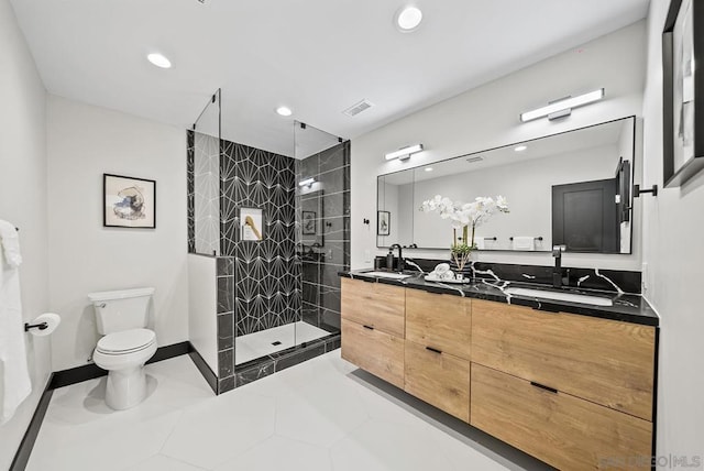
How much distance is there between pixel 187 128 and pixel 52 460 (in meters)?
2.88

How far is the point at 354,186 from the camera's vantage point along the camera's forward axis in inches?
127

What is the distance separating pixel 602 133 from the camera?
1.67 m

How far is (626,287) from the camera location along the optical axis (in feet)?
5.15

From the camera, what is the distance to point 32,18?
4.97 feet

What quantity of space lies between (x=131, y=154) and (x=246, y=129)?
113 centimetres

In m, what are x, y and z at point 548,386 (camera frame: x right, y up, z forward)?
(0.99, -0.76, 1.35)

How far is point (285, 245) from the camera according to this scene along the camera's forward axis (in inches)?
153

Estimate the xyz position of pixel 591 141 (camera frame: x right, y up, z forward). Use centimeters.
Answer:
(153, 60, 171)

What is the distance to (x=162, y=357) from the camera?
2791 mm

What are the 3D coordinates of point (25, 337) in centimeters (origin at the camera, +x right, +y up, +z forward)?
(-190, -59, 156)

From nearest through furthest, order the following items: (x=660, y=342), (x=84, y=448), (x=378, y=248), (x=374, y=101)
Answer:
(x=660, y=342)
(x=84, y=448)
(x=374, y=101)
(x=378, y=248)

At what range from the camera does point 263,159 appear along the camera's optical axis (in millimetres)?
3693

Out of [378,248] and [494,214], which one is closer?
[494,214]

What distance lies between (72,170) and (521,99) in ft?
12.3

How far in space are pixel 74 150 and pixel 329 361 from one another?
10.0 ft

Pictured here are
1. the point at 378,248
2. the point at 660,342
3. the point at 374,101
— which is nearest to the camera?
the point at 660,342

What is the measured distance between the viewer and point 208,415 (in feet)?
6.36

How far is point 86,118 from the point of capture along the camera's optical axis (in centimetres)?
241

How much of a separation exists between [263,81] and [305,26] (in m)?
0.70

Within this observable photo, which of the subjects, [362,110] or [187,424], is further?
[362,110]

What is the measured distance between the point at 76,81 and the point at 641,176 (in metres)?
3.95

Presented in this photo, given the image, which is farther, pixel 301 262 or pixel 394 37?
pixel 301 262
